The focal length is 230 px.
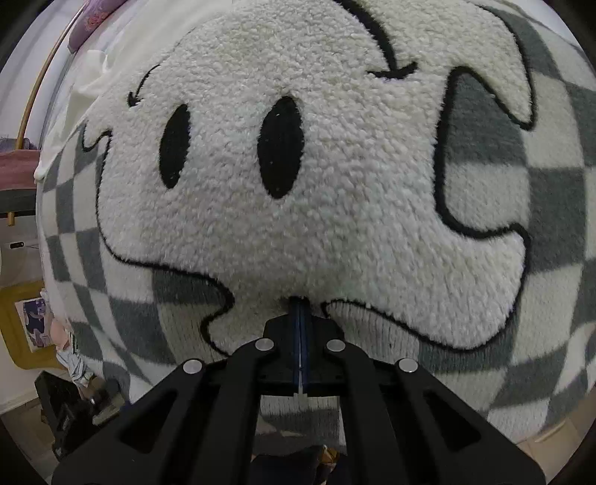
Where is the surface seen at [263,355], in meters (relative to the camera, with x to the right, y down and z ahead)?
(-0.012, 0.037, 0.071)

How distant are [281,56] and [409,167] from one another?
6.9 cm

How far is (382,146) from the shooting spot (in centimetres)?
7.8

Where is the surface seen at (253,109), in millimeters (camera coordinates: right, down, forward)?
(-19, -57, 83)

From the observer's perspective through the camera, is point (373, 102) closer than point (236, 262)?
Yes

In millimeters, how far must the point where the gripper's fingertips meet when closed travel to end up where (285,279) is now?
33

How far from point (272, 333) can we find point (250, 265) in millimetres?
34

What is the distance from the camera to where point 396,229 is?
0.285ft

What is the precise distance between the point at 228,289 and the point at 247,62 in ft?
0.359

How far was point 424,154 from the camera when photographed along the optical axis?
0.075 m

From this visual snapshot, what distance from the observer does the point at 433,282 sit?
0.290 ft

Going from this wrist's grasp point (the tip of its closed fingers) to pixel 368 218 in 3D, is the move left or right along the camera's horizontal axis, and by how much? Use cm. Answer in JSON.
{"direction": "right", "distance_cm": 2.6}

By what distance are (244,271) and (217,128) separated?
0.222 feet

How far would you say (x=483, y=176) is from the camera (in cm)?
7.0

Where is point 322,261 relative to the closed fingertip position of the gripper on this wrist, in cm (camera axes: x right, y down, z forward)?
(0.8, -3.0, -3.0)

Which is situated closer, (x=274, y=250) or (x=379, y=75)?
(x=379, y=75)

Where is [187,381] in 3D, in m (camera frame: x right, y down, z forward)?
(-0.035, 0.042, 0.056)

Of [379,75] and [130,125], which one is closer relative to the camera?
[379,75]

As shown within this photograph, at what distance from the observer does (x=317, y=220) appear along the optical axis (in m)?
0.093

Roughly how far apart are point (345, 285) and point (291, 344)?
3.6cm

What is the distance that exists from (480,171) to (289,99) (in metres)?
0.084

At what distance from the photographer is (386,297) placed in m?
0.097

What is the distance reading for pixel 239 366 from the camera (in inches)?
2.52

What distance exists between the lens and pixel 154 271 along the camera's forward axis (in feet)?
0.392
